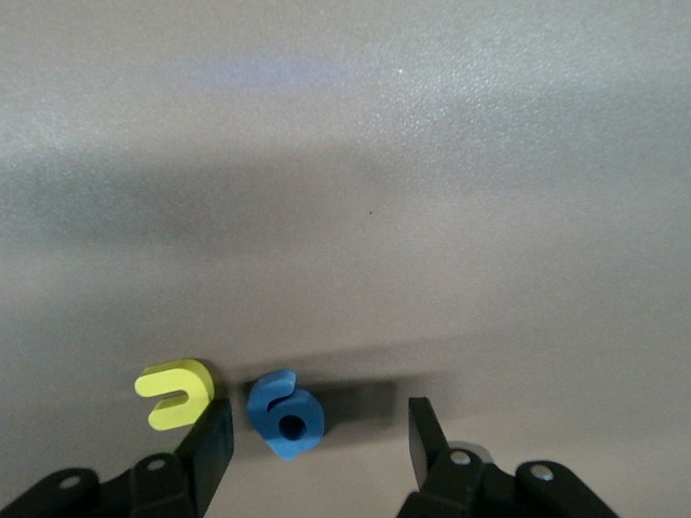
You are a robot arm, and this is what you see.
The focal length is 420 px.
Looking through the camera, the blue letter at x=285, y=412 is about 155 mm away.
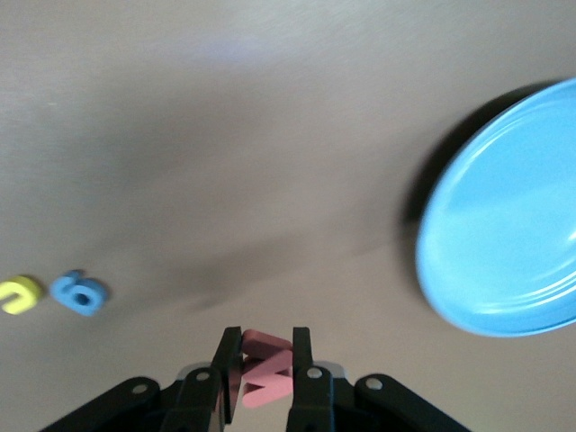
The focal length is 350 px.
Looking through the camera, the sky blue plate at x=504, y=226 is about 254 mm away.
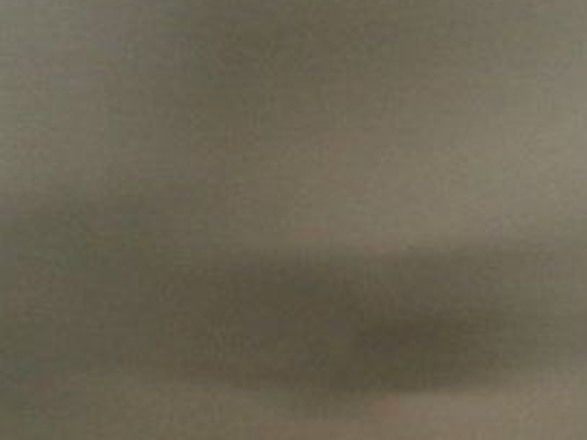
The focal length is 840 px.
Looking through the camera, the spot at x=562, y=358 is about 205 mm away.
